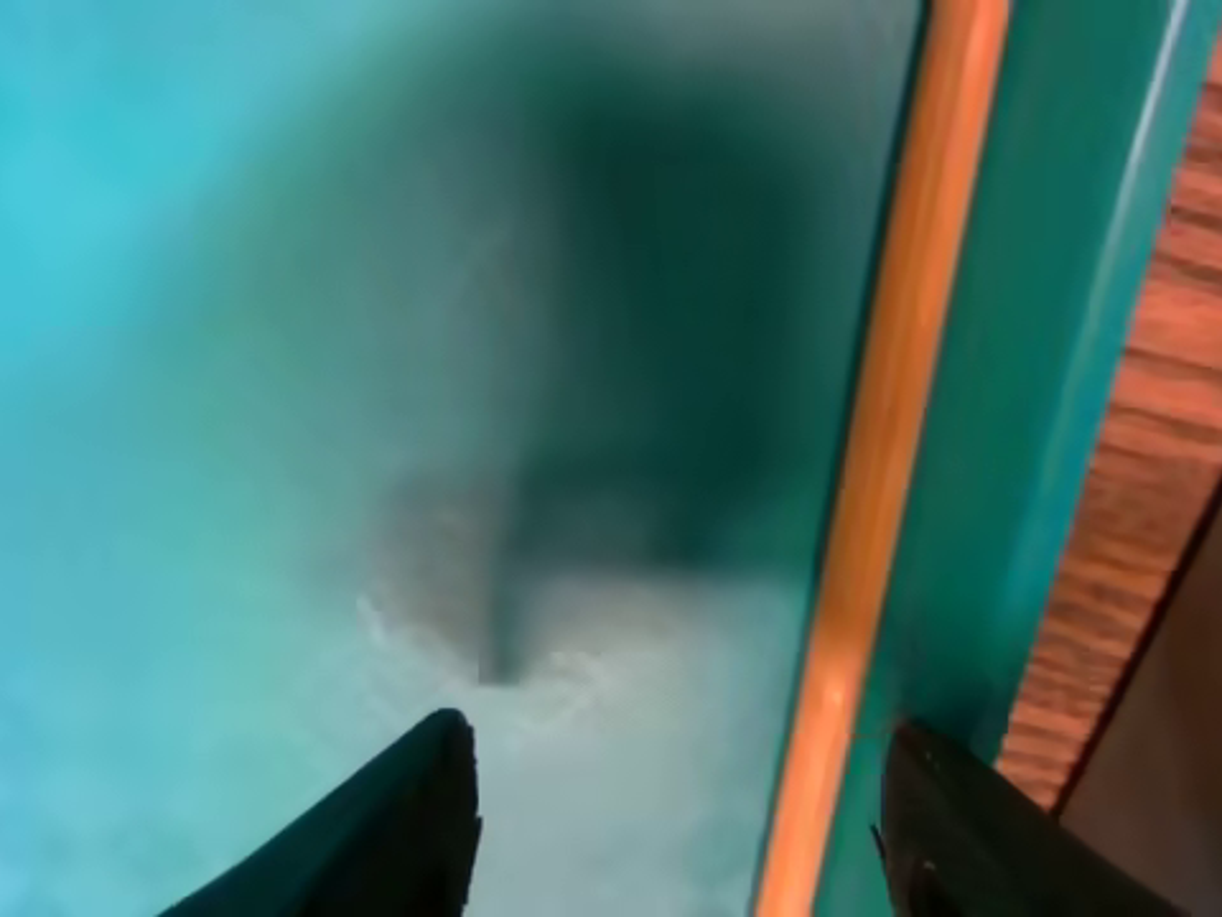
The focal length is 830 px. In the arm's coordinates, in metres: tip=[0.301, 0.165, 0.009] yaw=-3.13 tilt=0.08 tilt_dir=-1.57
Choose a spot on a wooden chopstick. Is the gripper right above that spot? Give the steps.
Wooden chopstick: pixel (887, 383)
Spot straight below the gripper: (673, 688)
Offset right in the picture ≈ 0.023 m
Offset up in the picture ≈ 0.042 m
Picture right, in the arm's axes = (cos(yaw), sin(yaw)) = (cos(-3.13), sin(-3.13)) = (-1.000, -0.012)
Picture up, in the arm's axes = (-sin(yaw), cos(yaw)) = (0.012, -1.000)
Move = offset right * picture right + offset up * picture up = 0.023 * (-1.000, -0.012) + 0.042 * (0.012, -1.000) = (-0.022, -0.042) m
Goal = tip + move = (0.301, 0.165) + (-0.022, -0.042) = (0.279, 0.123) m
Length of the move = sqrt((-0.022)^2 + (-0.042)^2) = 0.047 m
Lined up (within 0.02 m)? 0.047 >= 0.02, so no
